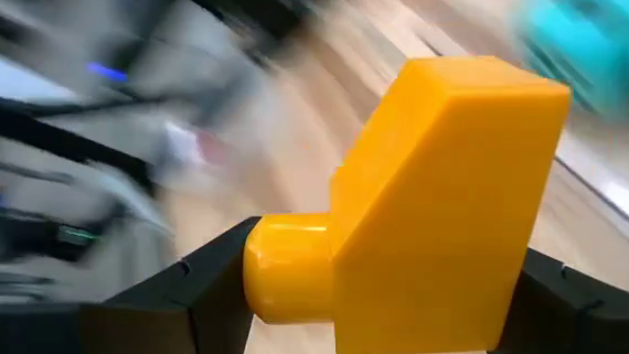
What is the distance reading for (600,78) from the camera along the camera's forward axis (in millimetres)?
219

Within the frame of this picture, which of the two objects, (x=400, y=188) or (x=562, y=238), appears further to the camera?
(x=562, y=238)

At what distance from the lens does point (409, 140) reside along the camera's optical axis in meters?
0.061

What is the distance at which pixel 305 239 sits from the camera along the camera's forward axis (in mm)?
79

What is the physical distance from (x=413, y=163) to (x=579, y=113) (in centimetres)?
30.1

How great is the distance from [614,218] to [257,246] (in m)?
0.277

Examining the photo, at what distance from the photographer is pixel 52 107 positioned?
20.64 inches

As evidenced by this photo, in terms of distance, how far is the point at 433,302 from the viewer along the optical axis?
0.072m

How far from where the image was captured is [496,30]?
1.162 ft

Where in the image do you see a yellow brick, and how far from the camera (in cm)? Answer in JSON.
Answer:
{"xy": [437, 203], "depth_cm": 6.2}

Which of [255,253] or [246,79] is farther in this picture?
[246,79]

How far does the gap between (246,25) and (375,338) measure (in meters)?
0.564

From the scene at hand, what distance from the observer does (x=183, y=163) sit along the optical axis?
1.725 ft

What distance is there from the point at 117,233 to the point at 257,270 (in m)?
0.743

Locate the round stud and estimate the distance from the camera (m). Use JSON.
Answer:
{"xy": [283, 272], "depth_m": 0.077}

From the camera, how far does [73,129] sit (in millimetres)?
564

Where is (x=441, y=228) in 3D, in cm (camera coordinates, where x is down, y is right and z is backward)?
(0.9, 2.3, -6.5)

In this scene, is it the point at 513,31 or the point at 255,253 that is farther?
the point at 513,31

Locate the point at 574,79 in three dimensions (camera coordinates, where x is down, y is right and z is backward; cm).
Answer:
(-6.8, 18.2, -24.2)
